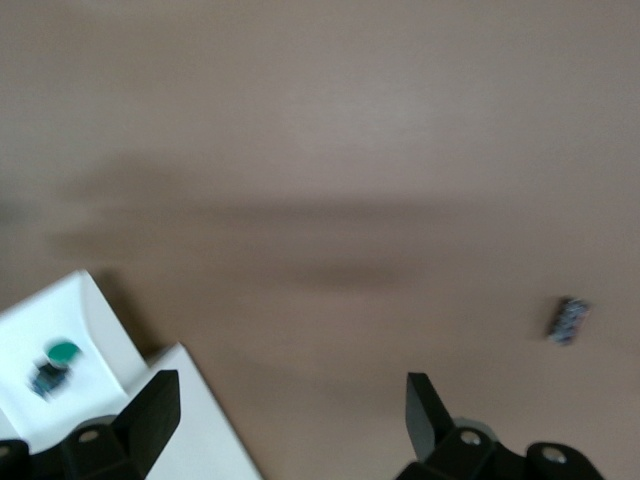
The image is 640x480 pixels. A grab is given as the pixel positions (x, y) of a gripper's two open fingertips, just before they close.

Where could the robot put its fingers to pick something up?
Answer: [[541, 315], [582, 324]]

